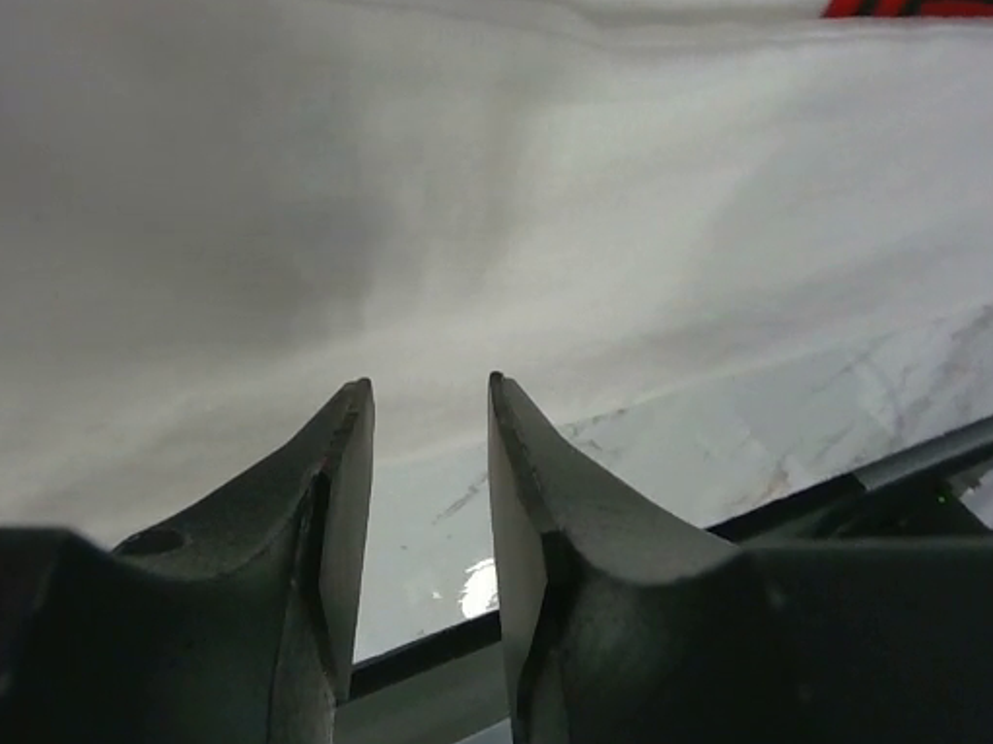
**Question:** Is the white cloth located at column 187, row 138 less than 160 mm away from the gripper tips or not? Write 1 for yes and 0 for no.
**Answer:** 1

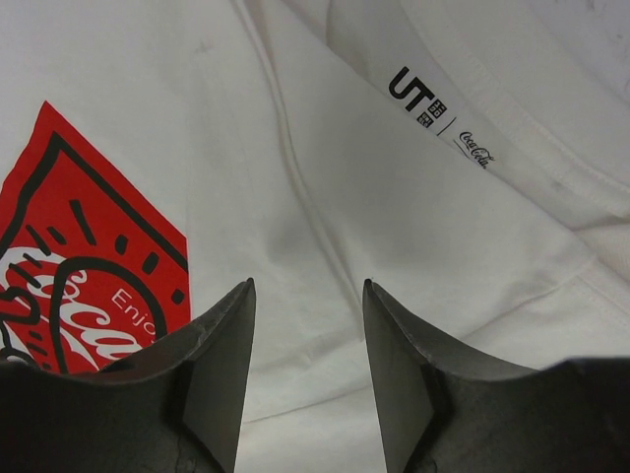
**Question:** Is the white t-shirt located at column 298, row 181 less than 19 mm away from the gripper tips or not? Write 1 for yes and 0 for no.
**Answer:** 0

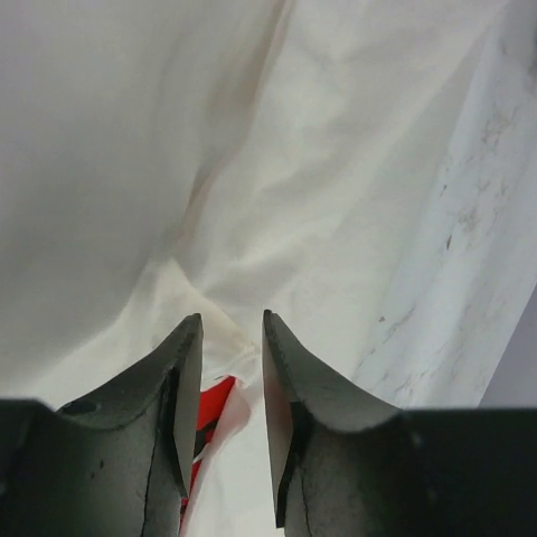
**Question:** Is the white cloth located at column 360, row 168 less than 200 mm away from the gripper tips or not? Write 1 for yes and 0 for no.
**Answer:** 1

